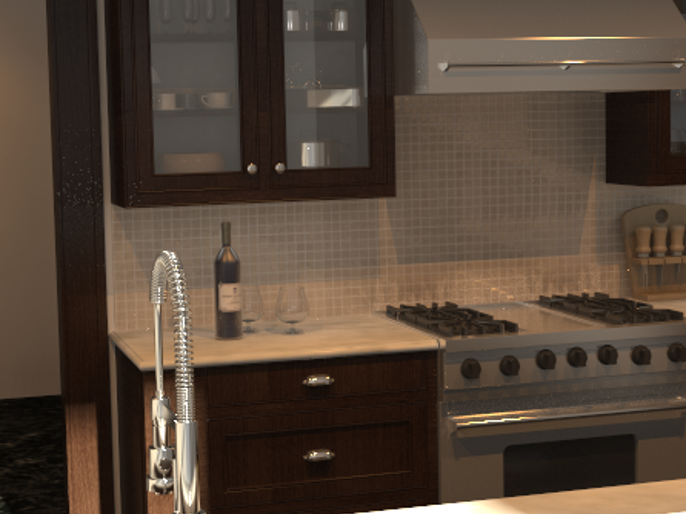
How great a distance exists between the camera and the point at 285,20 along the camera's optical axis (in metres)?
4.34

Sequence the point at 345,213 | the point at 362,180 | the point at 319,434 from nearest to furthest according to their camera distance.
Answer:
the point at 319,434
the point at 362,180
the point at 345,213

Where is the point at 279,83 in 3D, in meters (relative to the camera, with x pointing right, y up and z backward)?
(-0.21, 0.56, -4.34)

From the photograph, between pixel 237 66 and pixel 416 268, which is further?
pixel 416 268

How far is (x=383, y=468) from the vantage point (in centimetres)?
426

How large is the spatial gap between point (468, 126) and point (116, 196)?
131 cm

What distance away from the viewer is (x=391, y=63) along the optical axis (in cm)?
446

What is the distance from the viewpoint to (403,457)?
14.0 ft

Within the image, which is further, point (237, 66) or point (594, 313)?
point (594, 313)

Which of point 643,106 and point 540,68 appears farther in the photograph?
point 643,106

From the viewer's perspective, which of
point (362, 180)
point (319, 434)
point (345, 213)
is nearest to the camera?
point (319, 434)

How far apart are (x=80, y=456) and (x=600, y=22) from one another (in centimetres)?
224

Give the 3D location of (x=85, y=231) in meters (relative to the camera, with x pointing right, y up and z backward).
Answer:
(-0.86, 0.08, -4.49)

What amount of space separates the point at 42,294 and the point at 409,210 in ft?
12.2

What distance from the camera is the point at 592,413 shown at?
14.4 ft

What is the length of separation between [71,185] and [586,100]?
191 cm

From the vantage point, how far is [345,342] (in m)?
4.23

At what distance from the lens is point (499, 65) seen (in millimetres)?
4216

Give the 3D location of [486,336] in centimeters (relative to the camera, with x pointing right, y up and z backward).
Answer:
(45, -25, -425)

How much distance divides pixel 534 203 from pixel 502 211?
0.43 ft

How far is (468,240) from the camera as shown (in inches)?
194

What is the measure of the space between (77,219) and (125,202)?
0.32 m

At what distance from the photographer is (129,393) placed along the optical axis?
4.30 meters
